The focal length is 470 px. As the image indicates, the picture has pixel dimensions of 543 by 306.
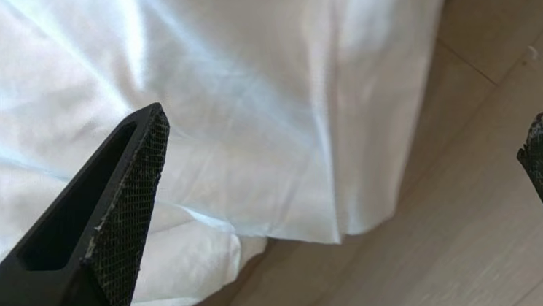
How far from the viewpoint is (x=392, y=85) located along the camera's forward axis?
0.487 feet

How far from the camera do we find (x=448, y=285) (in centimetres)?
61.9

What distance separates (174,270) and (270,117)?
0.549 ft

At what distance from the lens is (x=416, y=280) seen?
2.137ft

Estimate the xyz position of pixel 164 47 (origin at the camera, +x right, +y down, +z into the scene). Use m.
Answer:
(-0.031, -0.031, 0.140)

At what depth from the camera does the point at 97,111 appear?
0.539 ft

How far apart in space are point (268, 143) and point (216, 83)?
3.4 cm

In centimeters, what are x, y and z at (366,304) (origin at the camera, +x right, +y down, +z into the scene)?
(14.6, 23.1, 71.0)

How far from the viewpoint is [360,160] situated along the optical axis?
16.1 cm

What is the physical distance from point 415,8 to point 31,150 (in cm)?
13.8

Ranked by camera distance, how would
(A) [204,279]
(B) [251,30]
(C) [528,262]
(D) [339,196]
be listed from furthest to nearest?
(C) [528,262] → (A) [204,279] → (D) [339,196] → (B) [251,30]

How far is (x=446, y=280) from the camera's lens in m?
0.62

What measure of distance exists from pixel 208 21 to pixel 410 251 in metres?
0.59

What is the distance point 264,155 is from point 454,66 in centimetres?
50.3

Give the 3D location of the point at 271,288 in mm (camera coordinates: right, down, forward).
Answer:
(2, 242, 850)

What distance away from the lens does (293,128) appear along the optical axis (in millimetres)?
162

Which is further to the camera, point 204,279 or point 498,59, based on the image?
point 498,59

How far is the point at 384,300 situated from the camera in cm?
68.9

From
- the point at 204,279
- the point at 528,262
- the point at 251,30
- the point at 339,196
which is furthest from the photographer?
the point at 528,262

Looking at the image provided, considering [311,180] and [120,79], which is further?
[311,180]

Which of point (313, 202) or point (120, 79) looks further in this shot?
point (313, 202)

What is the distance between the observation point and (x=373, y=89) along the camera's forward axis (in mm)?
147

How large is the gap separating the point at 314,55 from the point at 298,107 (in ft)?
0.06
